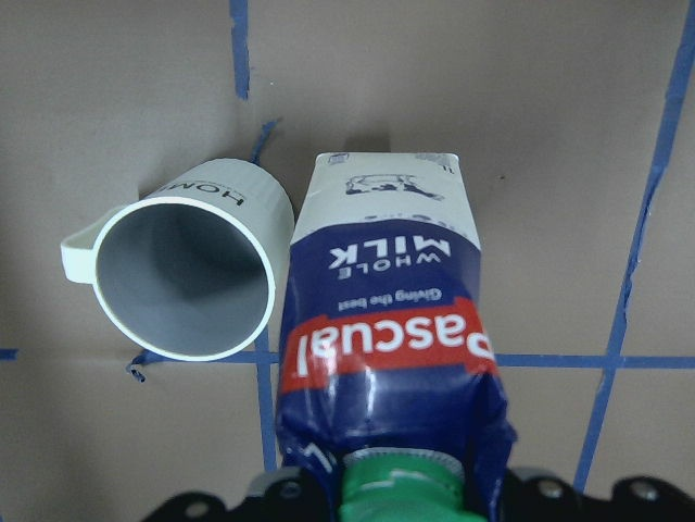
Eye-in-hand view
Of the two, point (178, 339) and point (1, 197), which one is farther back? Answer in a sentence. In this photo, of point (178, 339) and point (1, 197), the more distant one is point (1, 197).
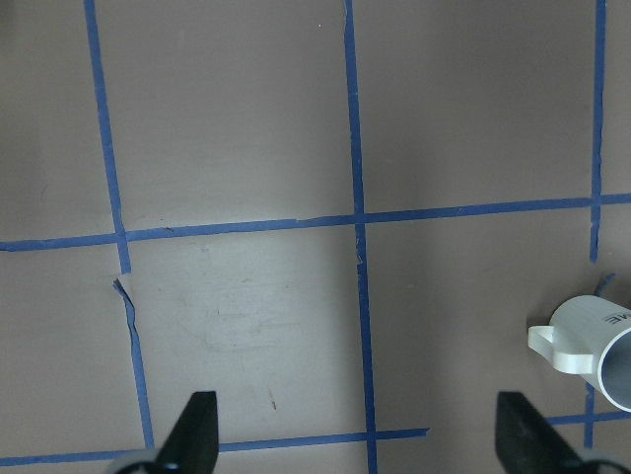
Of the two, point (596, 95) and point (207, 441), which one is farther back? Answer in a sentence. In this photo, of point (596, 95) and point (207, 441), the more distant one is point (596, 95).
